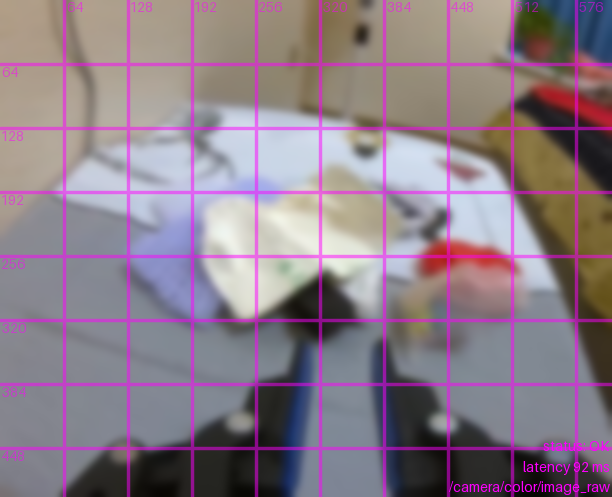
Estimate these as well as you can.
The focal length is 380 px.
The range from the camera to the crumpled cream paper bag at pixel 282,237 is 245 mm.
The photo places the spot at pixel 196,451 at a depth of 68 mm.
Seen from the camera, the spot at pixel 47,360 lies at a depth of 183 mm.
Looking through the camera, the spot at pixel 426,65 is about 1346 mm away.
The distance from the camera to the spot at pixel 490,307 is 214 mm.
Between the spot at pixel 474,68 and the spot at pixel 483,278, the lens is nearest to the spot at pixel 483,278.
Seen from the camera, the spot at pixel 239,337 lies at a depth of 223 mm.
